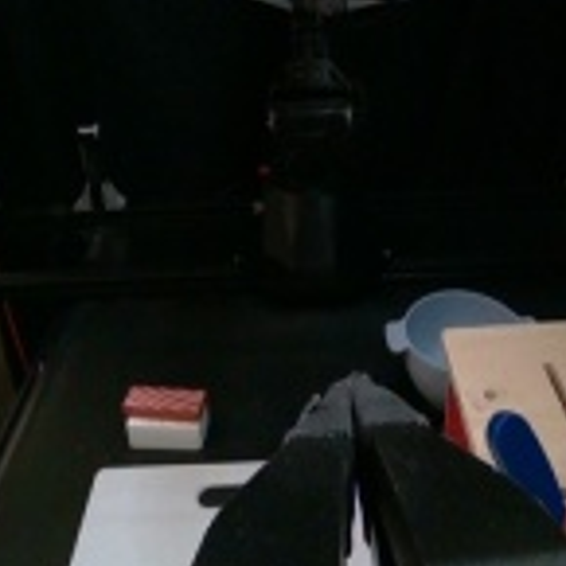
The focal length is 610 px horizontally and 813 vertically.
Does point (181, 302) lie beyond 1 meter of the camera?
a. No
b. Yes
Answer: a
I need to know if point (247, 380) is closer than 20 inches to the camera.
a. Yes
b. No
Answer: b
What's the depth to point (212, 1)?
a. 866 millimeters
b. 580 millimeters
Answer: a
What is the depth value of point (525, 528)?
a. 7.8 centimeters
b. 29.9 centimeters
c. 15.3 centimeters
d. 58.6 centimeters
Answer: a
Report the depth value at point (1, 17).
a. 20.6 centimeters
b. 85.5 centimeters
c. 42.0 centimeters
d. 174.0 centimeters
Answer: b
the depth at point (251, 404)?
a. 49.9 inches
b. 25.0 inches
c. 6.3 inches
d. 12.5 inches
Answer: b
